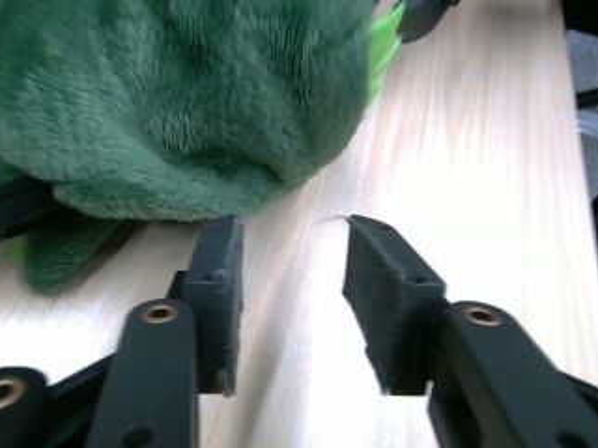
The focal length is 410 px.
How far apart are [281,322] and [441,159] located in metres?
0.112

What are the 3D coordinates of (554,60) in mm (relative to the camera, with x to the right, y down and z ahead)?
(151, -98, 256)

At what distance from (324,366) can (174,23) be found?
0.116m

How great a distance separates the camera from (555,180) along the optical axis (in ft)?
0.676

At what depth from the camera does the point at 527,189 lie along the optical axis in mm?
199

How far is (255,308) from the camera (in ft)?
0.466

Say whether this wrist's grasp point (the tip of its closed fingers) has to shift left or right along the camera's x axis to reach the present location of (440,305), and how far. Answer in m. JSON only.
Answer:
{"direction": "right", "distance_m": 0.026}

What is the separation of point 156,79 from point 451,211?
13.2cm

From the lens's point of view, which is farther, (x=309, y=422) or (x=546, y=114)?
(x=546, y=114)

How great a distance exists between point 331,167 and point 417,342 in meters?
0.114

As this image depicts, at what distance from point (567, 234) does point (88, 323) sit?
199 mm

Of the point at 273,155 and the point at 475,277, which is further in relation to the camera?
the point at 475,277

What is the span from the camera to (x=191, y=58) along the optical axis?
0.375 ft

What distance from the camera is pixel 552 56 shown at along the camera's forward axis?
258mm

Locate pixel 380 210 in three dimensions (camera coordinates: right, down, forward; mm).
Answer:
(34, -6, 175)

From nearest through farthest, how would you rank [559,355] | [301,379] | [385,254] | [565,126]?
[385,254], [301,379], [559,355], [565,126]

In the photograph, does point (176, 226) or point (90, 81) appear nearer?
point (90, 81)

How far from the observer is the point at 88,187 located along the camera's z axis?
11.4 cm

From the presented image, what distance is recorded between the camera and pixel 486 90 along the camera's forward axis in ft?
0.752

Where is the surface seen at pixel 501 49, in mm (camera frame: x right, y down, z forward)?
(119, -104, 252)

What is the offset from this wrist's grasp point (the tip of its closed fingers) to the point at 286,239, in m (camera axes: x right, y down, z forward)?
(-0.003, -0.001, 0.044)

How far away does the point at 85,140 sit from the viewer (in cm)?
11.1

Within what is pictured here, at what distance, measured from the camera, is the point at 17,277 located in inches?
5.05

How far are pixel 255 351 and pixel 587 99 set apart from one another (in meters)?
1.357

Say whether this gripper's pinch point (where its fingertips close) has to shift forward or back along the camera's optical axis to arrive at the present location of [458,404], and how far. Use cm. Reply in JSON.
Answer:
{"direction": "back", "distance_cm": 4.4}

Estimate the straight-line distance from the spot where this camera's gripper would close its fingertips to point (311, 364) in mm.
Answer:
46

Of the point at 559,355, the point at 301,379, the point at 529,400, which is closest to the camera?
the point at 529,400
